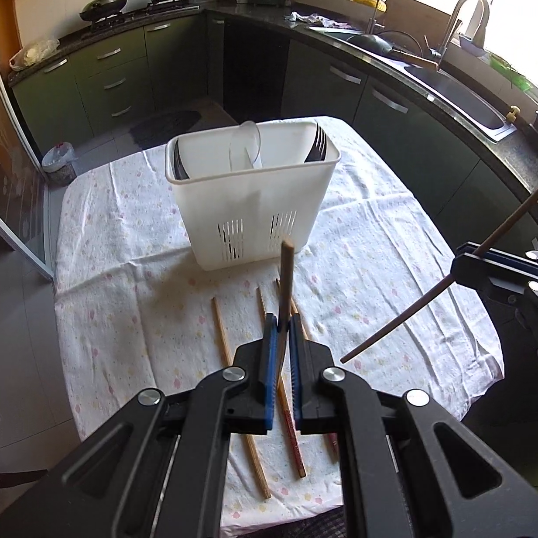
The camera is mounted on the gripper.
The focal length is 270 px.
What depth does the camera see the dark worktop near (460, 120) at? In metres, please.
0.497 metres
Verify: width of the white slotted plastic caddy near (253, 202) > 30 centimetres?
no
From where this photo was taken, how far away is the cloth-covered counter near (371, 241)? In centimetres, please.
37.3 centimetres
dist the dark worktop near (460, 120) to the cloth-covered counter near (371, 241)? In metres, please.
0.467 metres
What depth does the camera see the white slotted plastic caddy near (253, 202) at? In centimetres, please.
22.9 centimetres
